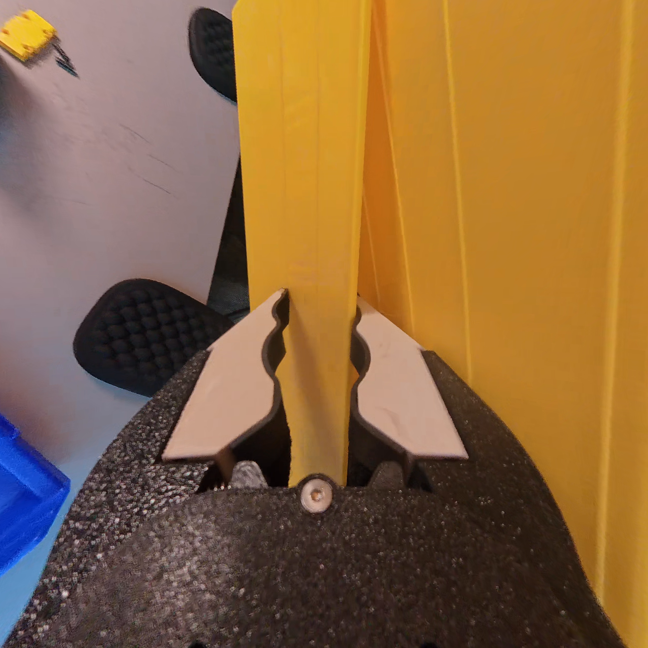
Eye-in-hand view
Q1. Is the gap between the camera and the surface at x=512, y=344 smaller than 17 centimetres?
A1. Yes.

